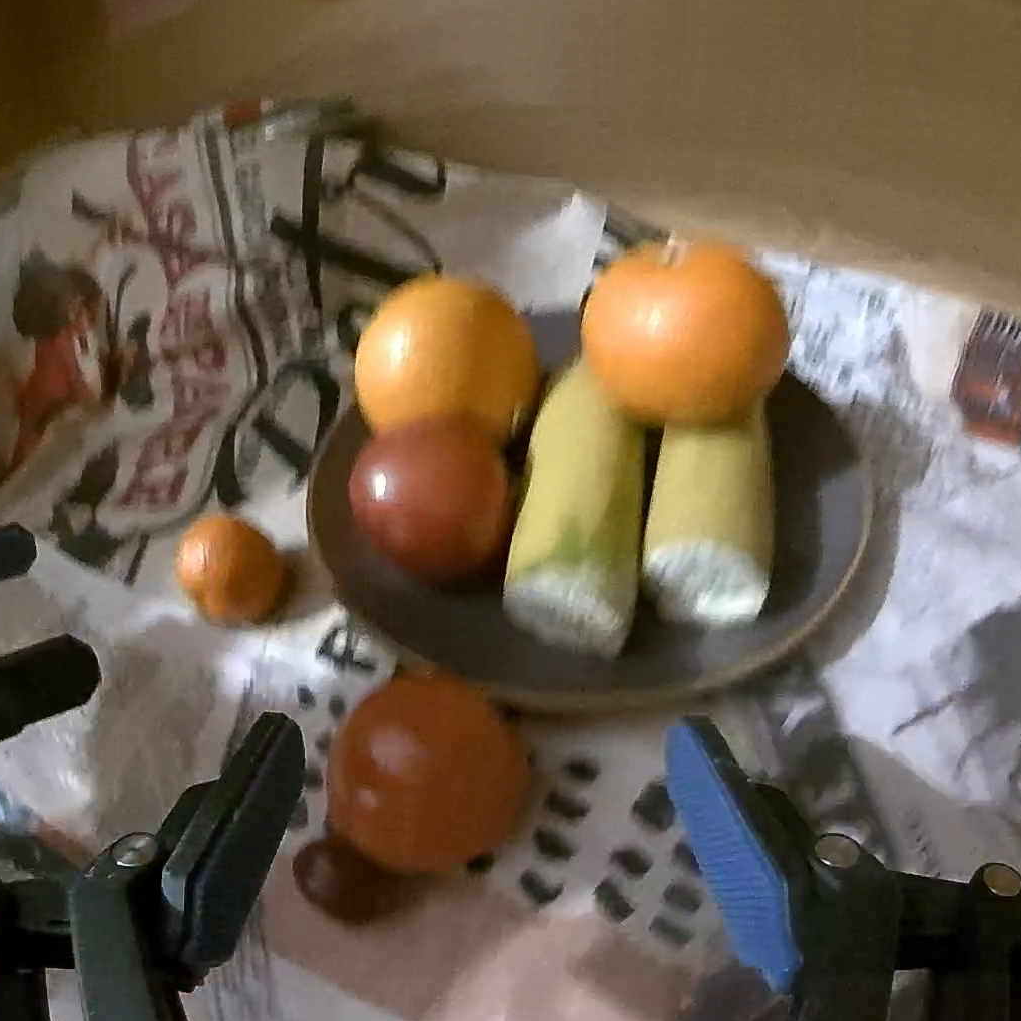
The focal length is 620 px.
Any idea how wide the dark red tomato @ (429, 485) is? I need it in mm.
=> 46 mm
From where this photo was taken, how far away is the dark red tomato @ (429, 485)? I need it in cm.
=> 16.6 cm
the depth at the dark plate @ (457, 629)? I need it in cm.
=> 17.6 cm
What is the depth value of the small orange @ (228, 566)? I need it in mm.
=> 186 mm
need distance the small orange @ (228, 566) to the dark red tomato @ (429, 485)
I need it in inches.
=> 2.9 in
